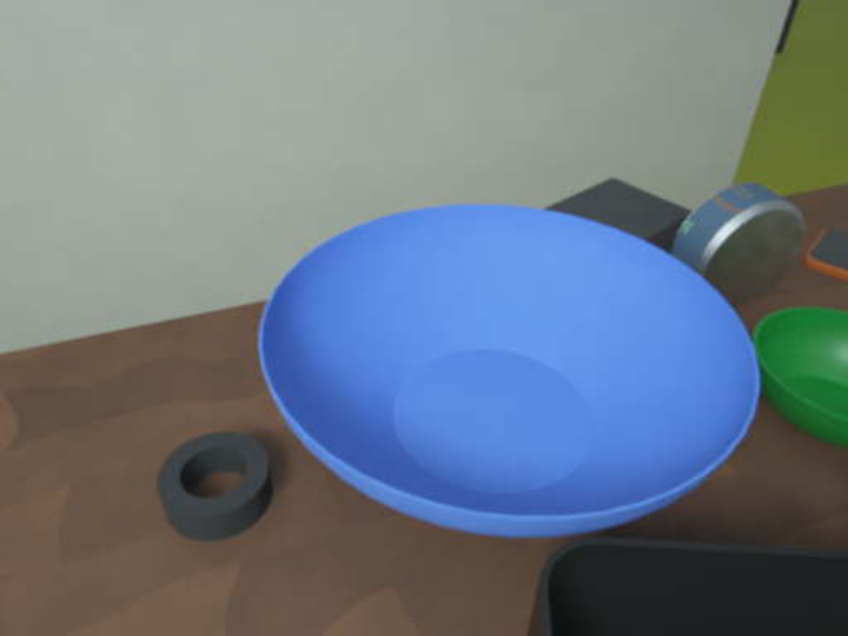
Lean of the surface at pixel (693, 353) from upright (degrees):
39
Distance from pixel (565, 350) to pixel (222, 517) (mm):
221
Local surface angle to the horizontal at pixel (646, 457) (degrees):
38
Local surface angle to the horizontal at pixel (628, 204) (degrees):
0
